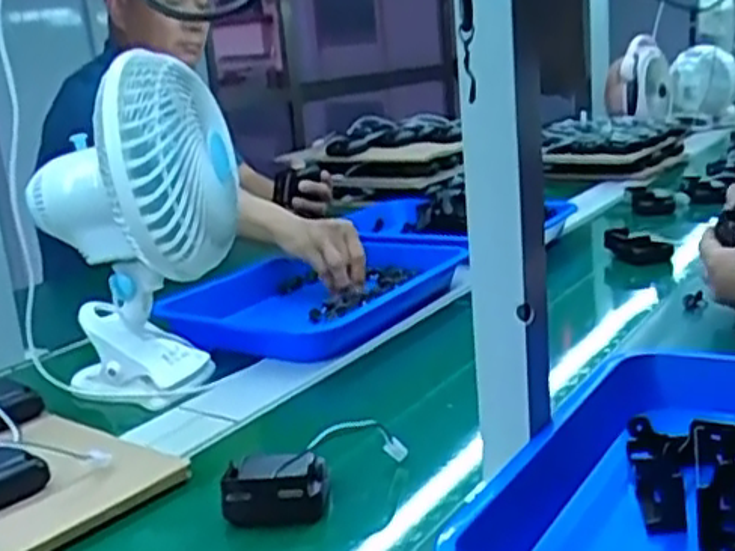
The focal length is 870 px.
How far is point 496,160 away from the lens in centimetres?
57.8

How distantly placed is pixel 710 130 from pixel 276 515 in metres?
1.897

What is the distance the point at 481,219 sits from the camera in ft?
1.991

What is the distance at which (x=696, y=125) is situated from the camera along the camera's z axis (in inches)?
84.41

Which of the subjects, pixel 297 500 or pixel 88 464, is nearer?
pixel 297 500

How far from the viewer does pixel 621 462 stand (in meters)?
0.611

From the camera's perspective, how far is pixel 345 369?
2.949ft

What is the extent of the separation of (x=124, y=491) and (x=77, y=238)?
282 millimetres

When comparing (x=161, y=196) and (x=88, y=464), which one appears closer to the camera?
(x=88, y=464)

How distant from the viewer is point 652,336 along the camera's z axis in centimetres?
97.9

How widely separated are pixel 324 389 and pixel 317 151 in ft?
3.722

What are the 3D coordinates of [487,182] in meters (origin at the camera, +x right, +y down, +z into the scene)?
(0.081, -0.063, 0.584)

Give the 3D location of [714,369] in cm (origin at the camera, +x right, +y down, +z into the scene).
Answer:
(28.6, 7.8, 70.4)

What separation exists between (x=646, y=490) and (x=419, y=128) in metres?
1.438

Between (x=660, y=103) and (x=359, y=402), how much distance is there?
1.403 m

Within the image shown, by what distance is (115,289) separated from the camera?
887mm

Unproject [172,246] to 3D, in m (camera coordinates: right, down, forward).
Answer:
(-0.175, -0.026, 0.788)

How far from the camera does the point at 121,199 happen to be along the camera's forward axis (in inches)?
29.58

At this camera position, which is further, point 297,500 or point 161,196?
point 161,196

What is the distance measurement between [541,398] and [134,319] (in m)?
0.456

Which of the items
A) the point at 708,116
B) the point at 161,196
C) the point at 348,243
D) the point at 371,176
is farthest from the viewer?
the point at 708,116

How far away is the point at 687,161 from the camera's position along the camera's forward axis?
1917 mm

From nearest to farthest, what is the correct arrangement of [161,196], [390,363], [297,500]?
[297,500] < [161,196] < [390,363]
